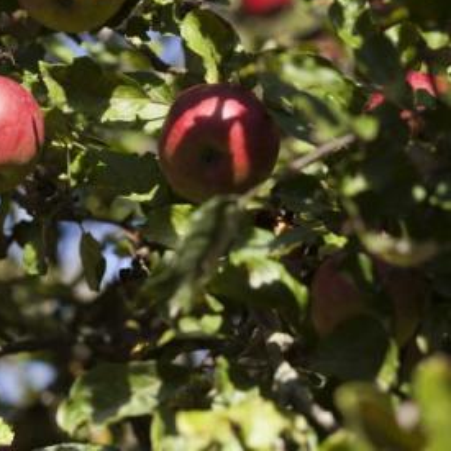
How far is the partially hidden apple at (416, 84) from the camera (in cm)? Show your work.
Endpoints: (365, 107), (450, 84)
True size ≈ 4.8 cm
Size in pixels = √((450 - 365)² + (107 - 84)²) = 88 px
Focal length ≈ 3910 px
Depth = focal length × true size / size in pixels = 3910 × 4.8 / 88 = 213.3 cm
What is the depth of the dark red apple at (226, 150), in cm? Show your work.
Endpoints: (158, 143), (280, 143)
True size ≈ 6.6 cm
Size in pixels = 280 - 158 = 122 px
Depth = focal length × true size / size in pixels = 3910 × 6.6 / 122 = 211.5 cm
